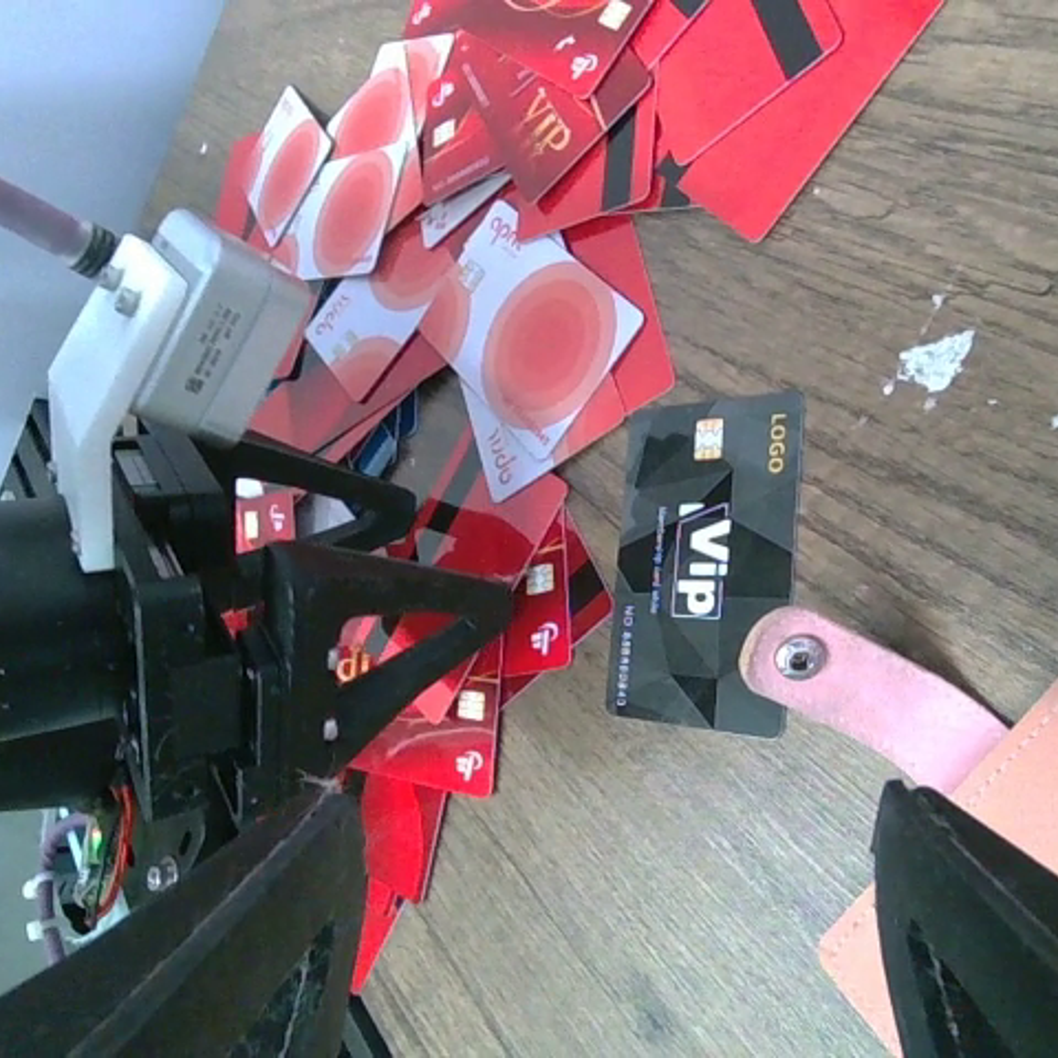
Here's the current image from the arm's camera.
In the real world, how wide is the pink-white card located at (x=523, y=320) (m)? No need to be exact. Probably around 0.05 m.
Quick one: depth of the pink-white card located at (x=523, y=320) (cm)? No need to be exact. 28 cm.
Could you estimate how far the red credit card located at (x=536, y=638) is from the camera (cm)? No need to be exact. 26 cm.
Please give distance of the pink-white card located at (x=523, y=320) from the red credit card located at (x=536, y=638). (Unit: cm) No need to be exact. 10 cm
